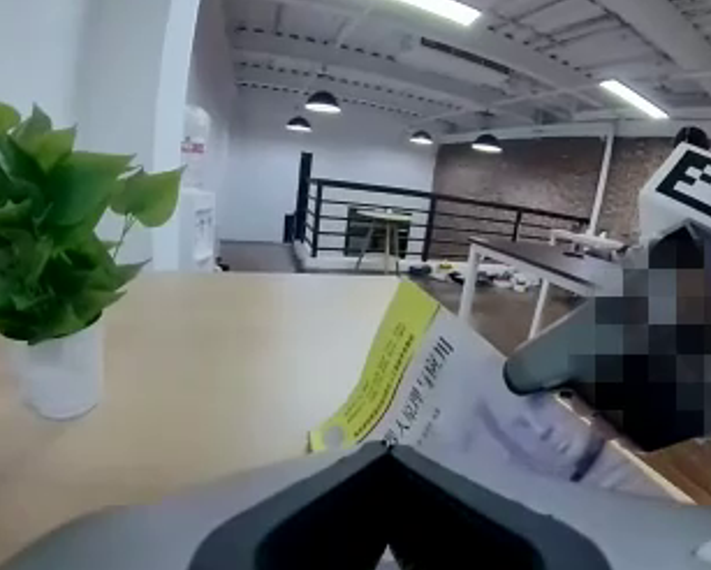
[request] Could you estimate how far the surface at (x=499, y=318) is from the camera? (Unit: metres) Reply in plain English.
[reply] The surface at (x=499, y=318) sits 2.96 m from the camera.
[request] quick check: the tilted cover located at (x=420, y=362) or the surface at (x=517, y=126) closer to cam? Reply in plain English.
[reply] Comparing the tilted cover located at (x=420, y=362) with the surface at (x=517, y=126), the nearer to the camera is the tilted cover located at (x=420, y=362).
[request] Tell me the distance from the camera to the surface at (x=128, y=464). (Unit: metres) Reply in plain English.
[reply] The scene depth at the surface at (x=128, y=464) is 0.26 m.
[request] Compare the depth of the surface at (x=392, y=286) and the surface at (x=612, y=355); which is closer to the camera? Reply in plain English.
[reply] Between the surface at (x=612, y=355) and the surface at (x=392, y=286), the nearer to the camera turns out to be the surface at (x=612, y=355).
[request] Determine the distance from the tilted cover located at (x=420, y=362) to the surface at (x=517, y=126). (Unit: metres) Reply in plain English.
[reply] The distance separating the tilted cover located at (x=420, y=362) and the surface at (x=517, y=126) is roughly 6.37 m.
